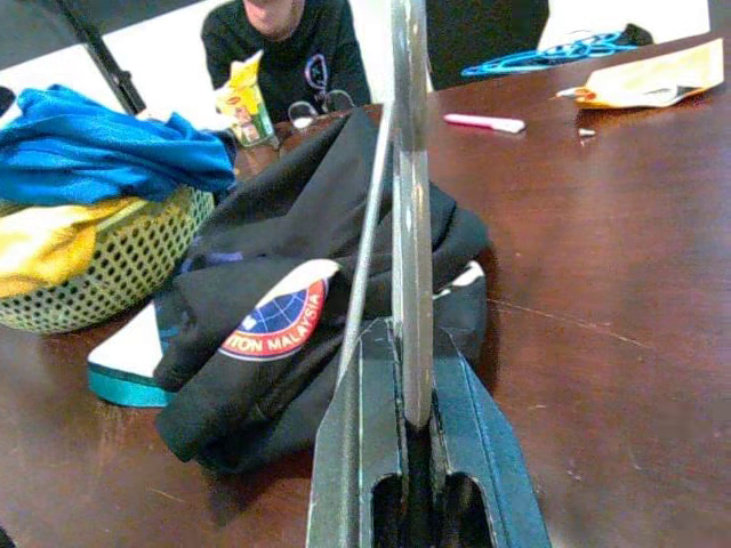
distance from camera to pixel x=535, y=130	44.5cm
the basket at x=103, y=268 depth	36.9cm
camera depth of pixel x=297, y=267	22.8cm
